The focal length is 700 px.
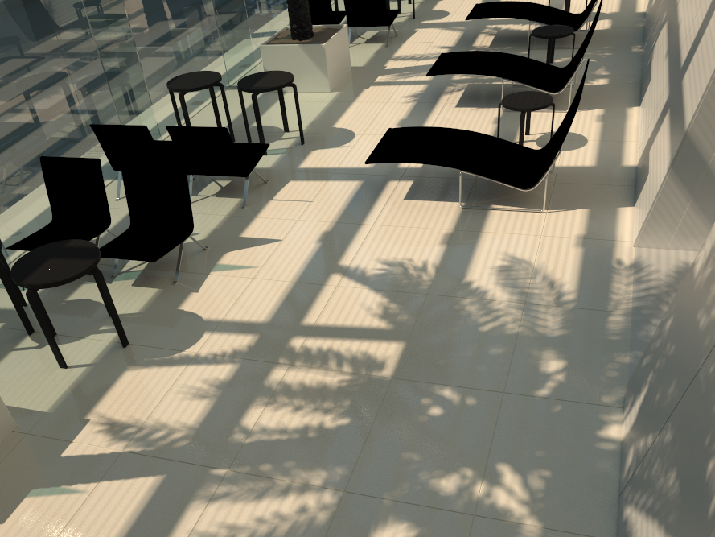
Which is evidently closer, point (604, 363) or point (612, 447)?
point (612, 447)

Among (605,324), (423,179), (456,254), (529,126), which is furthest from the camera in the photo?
(529,126)

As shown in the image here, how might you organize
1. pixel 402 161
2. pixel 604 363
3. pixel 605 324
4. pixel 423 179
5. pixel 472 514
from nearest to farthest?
1. pixel 472 514
2. pixel 604 363
3. pixel 605 324
4. pixel 402 161
5. pixel 423 179

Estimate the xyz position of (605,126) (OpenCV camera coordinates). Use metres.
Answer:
(2.92, -1.63, 8.76)

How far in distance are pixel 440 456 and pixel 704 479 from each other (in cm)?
185

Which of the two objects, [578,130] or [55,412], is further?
[578,130]

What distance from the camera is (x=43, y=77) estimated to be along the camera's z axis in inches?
303

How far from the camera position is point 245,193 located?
7.86 meters

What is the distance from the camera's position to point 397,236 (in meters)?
6.98

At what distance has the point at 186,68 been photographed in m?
10.3

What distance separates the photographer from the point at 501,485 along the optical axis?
13.7 ft

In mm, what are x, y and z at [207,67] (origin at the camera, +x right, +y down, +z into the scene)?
(-2166, -2848, 10839)

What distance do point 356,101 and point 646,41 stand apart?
4.36 metres

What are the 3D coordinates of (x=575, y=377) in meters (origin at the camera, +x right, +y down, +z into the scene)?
(1.56, 0.77, 4.97)

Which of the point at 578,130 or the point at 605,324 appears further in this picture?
the point at 578,130

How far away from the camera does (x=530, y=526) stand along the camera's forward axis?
3.89 m

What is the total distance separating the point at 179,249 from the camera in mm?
6696

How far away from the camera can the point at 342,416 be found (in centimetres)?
484

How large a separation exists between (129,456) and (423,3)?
478 inches

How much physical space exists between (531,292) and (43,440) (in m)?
4.00

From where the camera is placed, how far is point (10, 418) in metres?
5.00

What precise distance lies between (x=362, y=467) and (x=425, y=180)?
14.0 ft

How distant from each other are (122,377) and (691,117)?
4.89m
